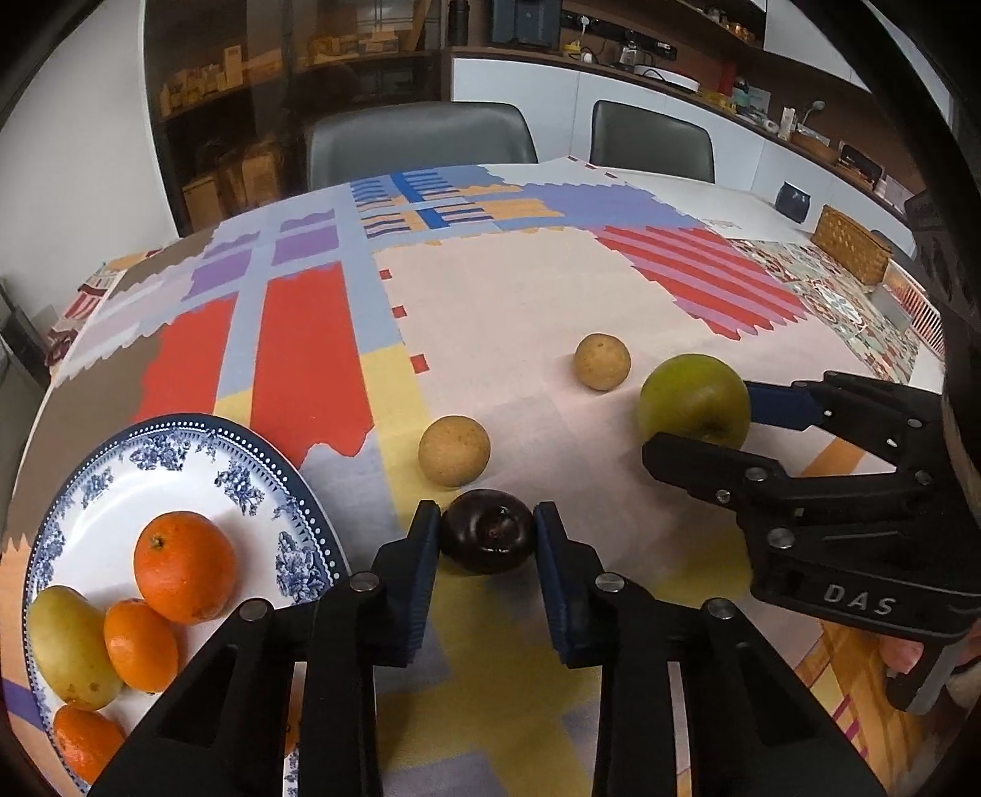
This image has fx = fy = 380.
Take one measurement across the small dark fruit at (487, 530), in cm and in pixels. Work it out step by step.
True size ≈ 2.6 cm
Endpoints: (487, 489), (487, 573)
Size in pixels = 573 − 489 = 84 px
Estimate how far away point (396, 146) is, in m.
0.442
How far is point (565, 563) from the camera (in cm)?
8.9
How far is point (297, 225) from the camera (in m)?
0.316
